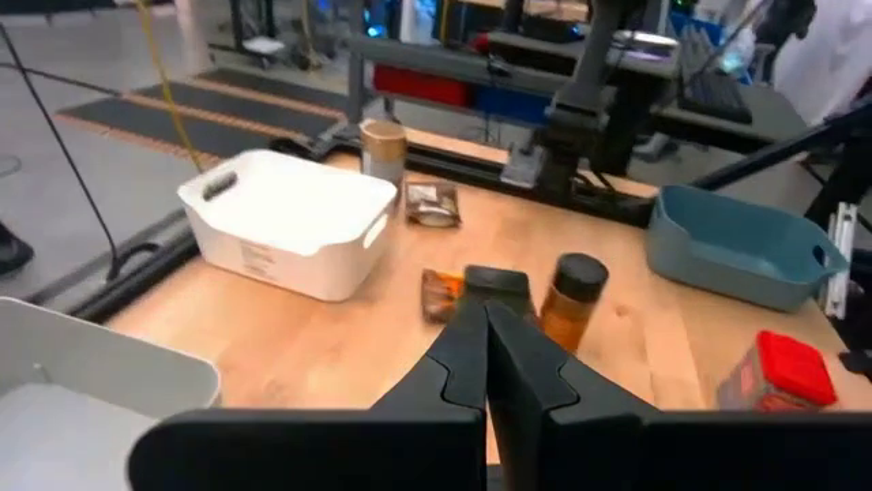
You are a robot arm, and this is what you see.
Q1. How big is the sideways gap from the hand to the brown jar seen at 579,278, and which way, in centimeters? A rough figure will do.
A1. 11 centimeters right.

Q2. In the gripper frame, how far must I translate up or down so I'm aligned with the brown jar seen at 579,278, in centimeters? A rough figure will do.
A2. 9 centimeters down.

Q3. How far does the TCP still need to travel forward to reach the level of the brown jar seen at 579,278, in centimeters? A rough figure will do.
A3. ~24 centimeters.

